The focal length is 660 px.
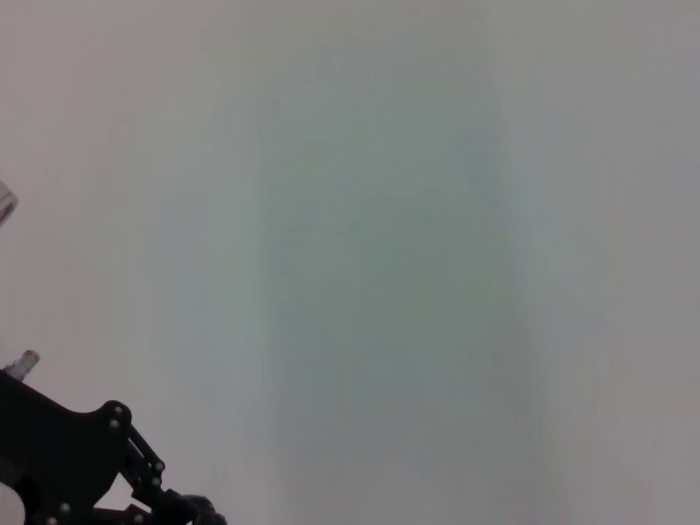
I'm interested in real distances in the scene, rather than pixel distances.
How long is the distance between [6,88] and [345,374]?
0.538 metres

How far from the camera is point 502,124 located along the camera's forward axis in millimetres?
447

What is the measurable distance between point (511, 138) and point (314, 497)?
344 mm

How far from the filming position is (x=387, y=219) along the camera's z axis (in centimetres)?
50.7

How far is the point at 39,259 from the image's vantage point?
2.416ft

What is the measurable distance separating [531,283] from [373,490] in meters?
0.220

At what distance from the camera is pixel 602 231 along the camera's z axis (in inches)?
16.25

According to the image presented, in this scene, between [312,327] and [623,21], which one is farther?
[312,327]

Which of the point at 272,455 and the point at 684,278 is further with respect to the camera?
the point at 272,455

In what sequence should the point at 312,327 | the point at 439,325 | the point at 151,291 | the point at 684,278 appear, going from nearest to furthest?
the point at 684,278 → the point at 439,325 → the point at 312,327 → the point at 151,291

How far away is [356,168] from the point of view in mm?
522

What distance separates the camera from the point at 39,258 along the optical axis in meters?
0.737

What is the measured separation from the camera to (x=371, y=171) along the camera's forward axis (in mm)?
513

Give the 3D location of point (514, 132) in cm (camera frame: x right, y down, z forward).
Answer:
(10.4, -8.7, 44.2)

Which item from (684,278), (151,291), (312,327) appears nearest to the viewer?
(684,278)

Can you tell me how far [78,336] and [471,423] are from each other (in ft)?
1.458

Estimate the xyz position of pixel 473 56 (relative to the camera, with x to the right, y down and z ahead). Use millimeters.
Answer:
(79, -143, 457)

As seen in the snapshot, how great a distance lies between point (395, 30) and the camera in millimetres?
493

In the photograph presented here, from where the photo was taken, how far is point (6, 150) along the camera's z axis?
76.9cm

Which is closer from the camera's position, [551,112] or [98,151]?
[551,112]

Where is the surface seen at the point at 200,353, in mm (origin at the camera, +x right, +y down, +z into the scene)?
(-148, 85, 629)

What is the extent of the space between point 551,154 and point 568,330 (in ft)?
0.375

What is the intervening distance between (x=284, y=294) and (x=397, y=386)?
13.3 cm
